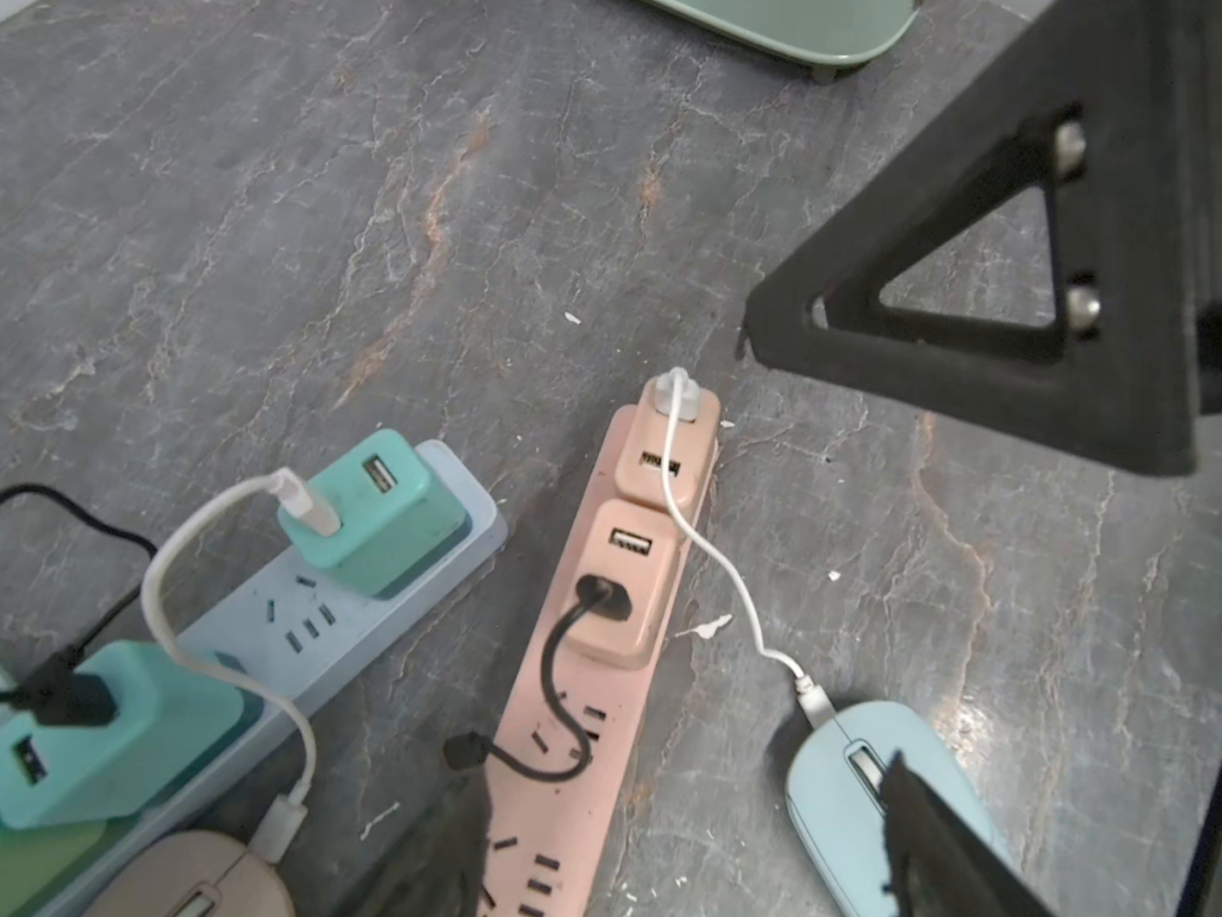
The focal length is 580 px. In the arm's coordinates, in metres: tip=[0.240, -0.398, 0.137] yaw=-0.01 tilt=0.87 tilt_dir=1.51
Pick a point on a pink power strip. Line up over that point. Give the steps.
Pink power strip: at (551, 823)
Where the gripper would land: (663, 761)
Gap right in the picture ≈ -0.036 m
Gap up in the picture ≈ -0.015 m
Picture right, in the arm's axes = (cos(yaw), sin(yaw)) = (cos(-0.01), sin(-0.01)) = (1.000, -0.010)
Picture up, in the arm's axes = (-sin(yaw), cos(yaw)) = (0.010, 1.000)
Move = gap right × picture right + gap up × picture up = -0.036 × (1.000, -0.010) + (-0.015) × (0.010, 1.000) = (-0.036, -0.015) m
New position = tip + move = (0.240, -0.398) + (-0.036, -0.015) = (0.204, -0.413) m
Length of the move = √((-0.036)² + (-0.015)²) = 0.039 m
Lined up before moving (within 0.02 m)? 0.039 ≥ 0.02, so no
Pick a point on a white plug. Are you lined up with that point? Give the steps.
White plug: at (299, 499)
Where the gripper would land: (663, 761)
Gap right in the picture ≈ -0.098 m
Gap up in the picture ≈ 0.062 m
Picture right, in the arm's axes = (cos(yaw), sin(yaw)) = (cos(-0.01), sin(-0.01)) = (1.000, -0.010)
Picture up, in the arm's axes = (-sin(yaw), cos(yaw)) = (0.010, 1.000)
Move = gap right × picture right + gap up × picture up = -0.098 × (1.000, -0.010) + 0.062 × (0.010, 1.000) = (-0.097, 0.063) m
New position = tip + move = (0.240, -0.398) + (-0.097, 0.063) = (0.143, -0.335) m
Length of the move = √((-0.097)² + 0.063²) = 0.116 m
Lined up (within 0.02 m)? 0.116 ≥ 0.02, so no
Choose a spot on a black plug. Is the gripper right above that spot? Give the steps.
Black plug: at (68, 700)
Where the gripper would land: (663, 761)
Gap right in the picture ≈ -0.144 m
Gap up in the picture ≈ 0.017 m
Picture right, in the arm's axes = (cos(yaw), sin(yaw)) = (cos(-0.01), sin(-0.01)) = (1.000, -0.010)
Picture up, in the arm's axes = (-sin(yaw), cos(yaw)) = (0.010, 1.000)
Move = gap right × picture right + gap up × picture up = -0.144 × (1.000, -0.010) + 0.017 × (0.010, 1.000) = (-0.144, 0.018) m
New position = tip + move = (0.240, -0.398) + (-0.144, 0.018) = (0.096, -0.380) m
Length of the move = √((-0.144)² + 0.018²) = 0.145 m
Lined up (within 0.02 m)? 0.145 ≥ 0.02, so no
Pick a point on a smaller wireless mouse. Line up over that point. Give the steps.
Smaller wireless mouse: at (195, 913)
Where the gripper would land: (663, 761)
Gap right in the picture ≈ -0.141 m
Gap up in the picture ≈ -0.036 m
Picture right, in the arm's axes = (cos(yaw), sin(yaw)) = (cos(-0.01), sin(-0.01)) = (1.000, -0.010)
Picture up, in the arm's axes = (-sin(yaw), cos(yaw)) = (0.010, 1.000)
Move = gap right × picture right + gap up × picture up = -0.141 × (1.000, -0.010) + (-0.036) × (0.010, 1.000) = (-0.141, -0.035) m
New position = tip + move = (0.240, -0.398) + (-0.141, -0.035) = (0.099, -0.433) m
Length of the move = √((-0.141)² + (-0.035)²) = 0.145 m
Lined up before moving (within 0.02 m)? 0.145 ≥ 0.02, so no
